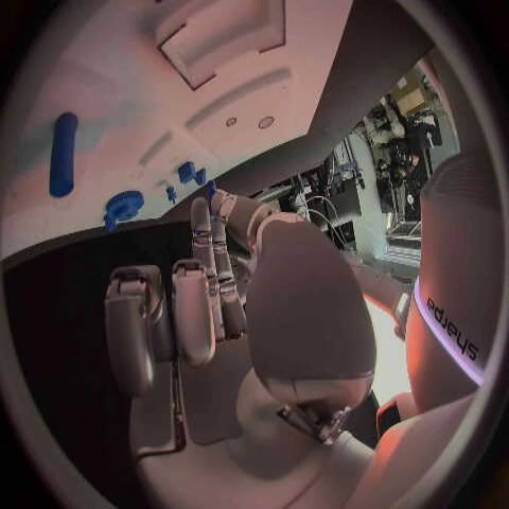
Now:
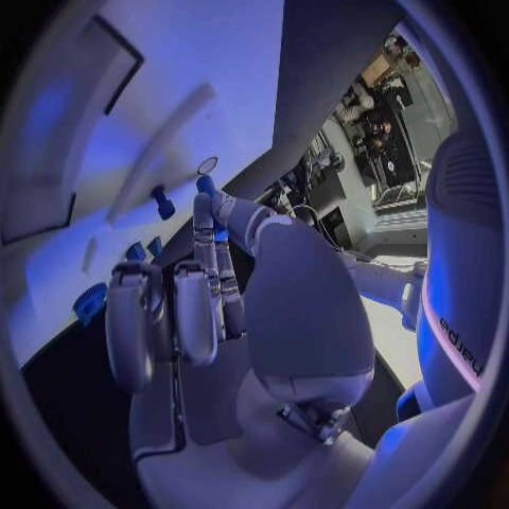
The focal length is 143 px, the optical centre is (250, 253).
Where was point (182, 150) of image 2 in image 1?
[258, 101]
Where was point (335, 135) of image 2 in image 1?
[361, 153]
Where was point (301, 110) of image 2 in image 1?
[335, 111]
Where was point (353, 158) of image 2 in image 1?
[375, 181]
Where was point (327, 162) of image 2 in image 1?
[349, 176]
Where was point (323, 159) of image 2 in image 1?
[346, 171]
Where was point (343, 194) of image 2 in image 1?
[359, 210]
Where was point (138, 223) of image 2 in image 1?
[203, 143]
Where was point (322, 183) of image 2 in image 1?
[341, 194]
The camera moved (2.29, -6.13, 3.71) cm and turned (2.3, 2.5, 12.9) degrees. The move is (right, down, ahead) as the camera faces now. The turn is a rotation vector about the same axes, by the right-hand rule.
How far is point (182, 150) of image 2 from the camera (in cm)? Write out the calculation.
In image 1: (258, 101)
Lens distortion: too large to triangulate
Estimated depth ≈ 8.3 cm
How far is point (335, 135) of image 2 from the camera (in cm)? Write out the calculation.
In image 1: (361, 153)
Lens distortion: too large to triangulate
Estimated depth ≈ 215.4 cm
